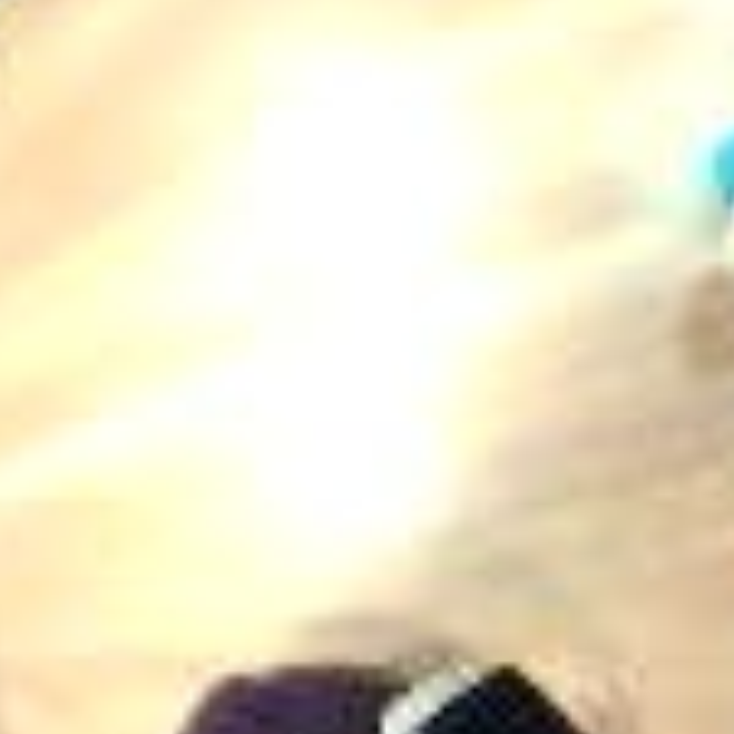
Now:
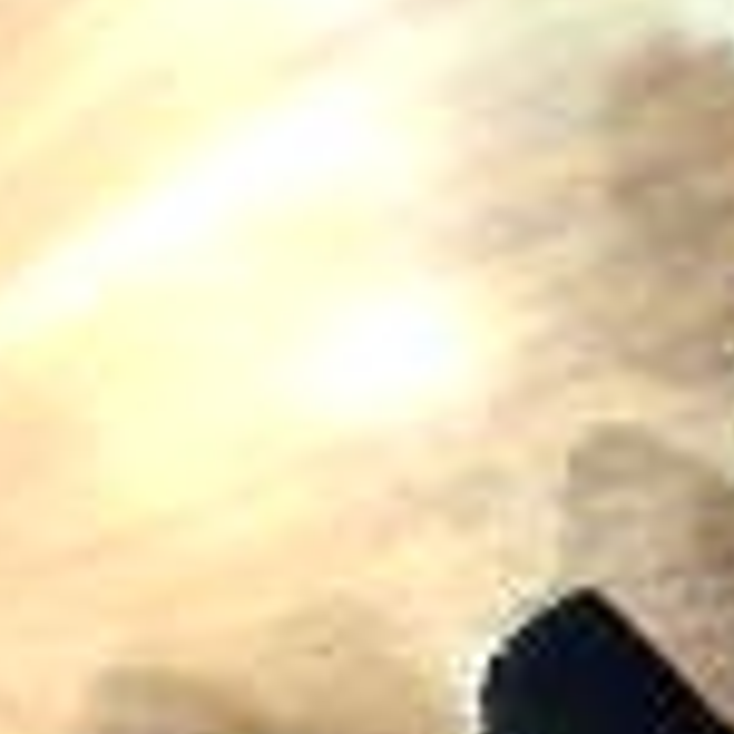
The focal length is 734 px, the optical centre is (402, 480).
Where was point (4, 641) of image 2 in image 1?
[208, 615]
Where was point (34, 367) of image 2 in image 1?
[291, 411]
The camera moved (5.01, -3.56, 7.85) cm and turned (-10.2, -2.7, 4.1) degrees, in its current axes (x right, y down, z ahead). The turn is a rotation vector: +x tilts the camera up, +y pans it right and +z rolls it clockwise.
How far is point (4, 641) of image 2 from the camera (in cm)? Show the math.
In image 1: (208, 615)
Lens distortion: too large to triangulate
Estimated depth ≈ 17.4 cm
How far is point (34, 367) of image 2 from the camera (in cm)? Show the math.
In image 1: (291, 411)
Lens distortion: too large to triangulate
Estimated depth ≈ 14.3 cm
